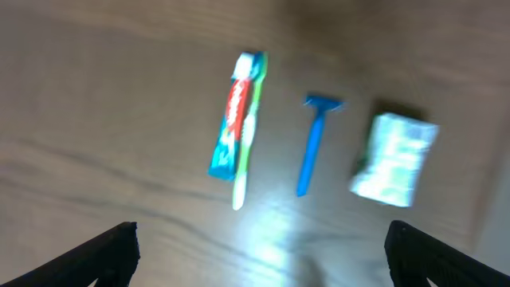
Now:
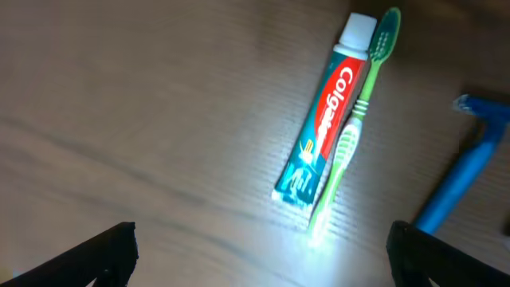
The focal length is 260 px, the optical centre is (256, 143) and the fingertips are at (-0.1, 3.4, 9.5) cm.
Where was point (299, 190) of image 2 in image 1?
[223, 167]
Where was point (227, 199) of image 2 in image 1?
[179, 182]
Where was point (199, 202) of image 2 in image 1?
[160, 188]
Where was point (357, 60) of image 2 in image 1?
[244, 81]
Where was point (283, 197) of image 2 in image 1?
[215, 174]
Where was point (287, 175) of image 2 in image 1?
[215, 156]
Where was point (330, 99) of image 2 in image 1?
[233, 105]
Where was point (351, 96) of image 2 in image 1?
[245, 103]
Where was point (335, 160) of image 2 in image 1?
[243, 142]
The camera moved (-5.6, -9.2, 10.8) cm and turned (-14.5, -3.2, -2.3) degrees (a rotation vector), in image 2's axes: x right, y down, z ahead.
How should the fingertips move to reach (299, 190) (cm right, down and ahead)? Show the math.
In image 1: (223, 167)
Lens distortion: small
Without the rotation = (223, 167) rotated by (14.5, 3.2, 2.3) degrees = (238, 100)
Shift in y = 100 − 190 = -90 px
Pixels from centre = 100 − 143 = -43 px
Depth = (focal length × move down − pixels from centre × move ahead) / shift = (260 × (-9.2) − (-43) × 10.8) / (-90) = (-2392 − (-464.4)) / (-90) = -1927.6 / (-90) = 21.4 cm
Right of the camera = (x − centre x) × depth / focal length = (299 − 256) × 21.4 / 260 = 3.5 cm
Down from the camera = (y − centre y) × depth / focal length = (190 − 143) × 21.4 / 260 = 3.9 cm
From the fingertips = (right, down, depth) − fingertips = (3.5, 3.9, 21.4) − (-0.1, 3.4, 9.5) = (3.6, 0.5, 11.9) cm
Between the fingers? no
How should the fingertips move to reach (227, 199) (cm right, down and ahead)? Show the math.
In image 1: (179, 182)
Lens distortion: small
Without the rotation = (179, 182) rotated by (14.5, 3.2, 2.3) degrees = (195, 113)
Shift in y = 113 − 199 = -86 px
Pixels from centre = 113 − 143 = -30 px
Depth = (focal length × move down − pixels from centre × move ahead) / shift = (260 × (-9.2) − (-30) × 10.8) / (-86) = (-2392 − (-324)) / (-86) = -2068 / (-86) = 24.0 cm
Right of the camera = (x − centre x) × depth / focal length = (227 − 256) × 24.0 / 260 = -2.7 cm
Down from the camera = (y − centre y) × depth / focal length = (199 − 143) × 24.0 / 260 = 5.2 cm
From the fingertips = (right, down, depth) − fingertips = (-2.7, 5.2, 24.0) − (-0.1, 3.4, 9.5) = (-2.6, 1.8, 14.5) cm
Between the fingers? no
